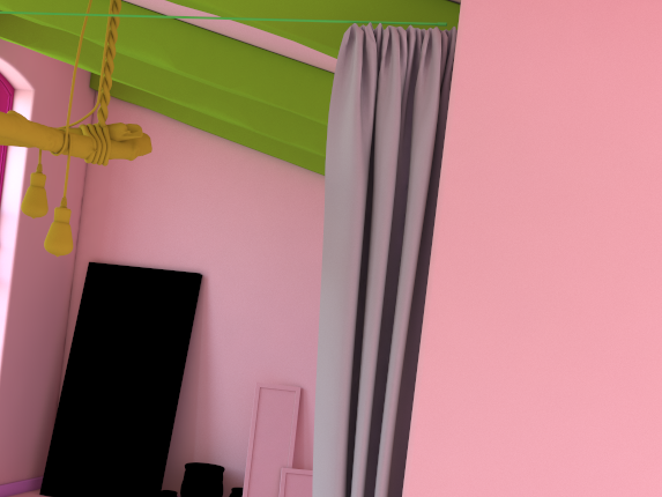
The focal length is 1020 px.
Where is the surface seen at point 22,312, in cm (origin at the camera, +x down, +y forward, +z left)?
(57, 914, 274)

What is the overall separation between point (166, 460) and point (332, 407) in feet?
21.1

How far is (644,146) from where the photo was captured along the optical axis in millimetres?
2857

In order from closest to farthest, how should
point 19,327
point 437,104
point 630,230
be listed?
1. point 630,230
2. point 437,104
3. point 19,327

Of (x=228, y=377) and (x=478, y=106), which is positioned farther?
(x=228, y=377)

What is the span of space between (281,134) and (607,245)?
4917 millimetres

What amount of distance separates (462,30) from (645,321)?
99 centimetres

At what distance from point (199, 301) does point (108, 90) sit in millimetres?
5724

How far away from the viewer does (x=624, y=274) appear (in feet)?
9.30

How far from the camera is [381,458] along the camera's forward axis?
2968 millimetres

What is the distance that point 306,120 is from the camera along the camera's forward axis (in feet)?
24.7

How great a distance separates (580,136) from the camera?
114 inches

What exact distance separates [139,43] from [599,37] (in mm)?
3542

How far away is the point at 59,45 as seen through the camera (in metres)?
8.11

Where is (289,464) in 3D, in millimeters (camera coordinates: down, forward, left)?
(1930, 9079, 373)

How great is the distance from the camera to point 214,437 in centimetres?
943

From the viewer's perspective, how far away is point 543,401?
2851mm

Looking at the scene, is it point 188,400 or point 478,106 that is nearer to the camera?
point 478,106

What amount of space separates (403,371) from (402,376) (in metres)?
0.02

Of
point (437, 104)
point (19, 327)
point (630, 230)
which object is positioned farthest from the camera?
point (19, 327)

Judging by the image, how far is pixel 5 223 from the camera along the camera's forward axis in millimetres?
9015

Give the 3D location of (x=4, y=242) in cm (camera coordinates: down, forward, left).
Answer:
(-5, 900, 285)

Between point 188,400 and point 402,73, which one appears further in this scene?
point 188,400
